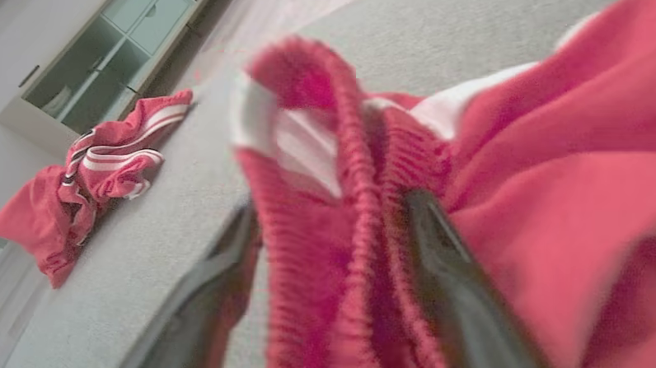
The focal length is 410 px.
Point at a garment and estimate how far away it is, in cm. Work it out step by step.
Location: (45, 218)
Edge pixels: (27, 251), (164, 97)
Span in pixels = √((164 − 27)² + (251 − 97)²) = 206 px
Actual span ≈ 20.8 cm
Distance = focal length × actual span / span in pixels = 410 × 20.8 / 206 = 41.4 cm
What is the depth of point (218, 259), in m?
0.085
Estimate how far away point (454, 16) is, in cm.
22.3
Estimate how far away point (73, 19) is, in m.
2.034
